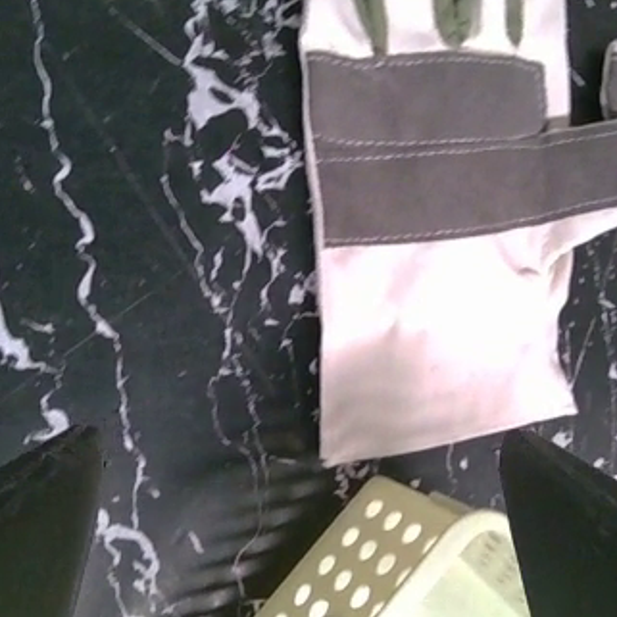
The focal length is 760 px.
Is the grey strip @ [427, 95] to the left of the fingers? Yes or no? no
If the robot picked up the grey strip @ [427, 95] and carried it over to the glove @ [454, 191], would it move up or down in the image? down
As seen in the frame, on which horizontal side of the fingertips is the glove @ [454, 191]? right
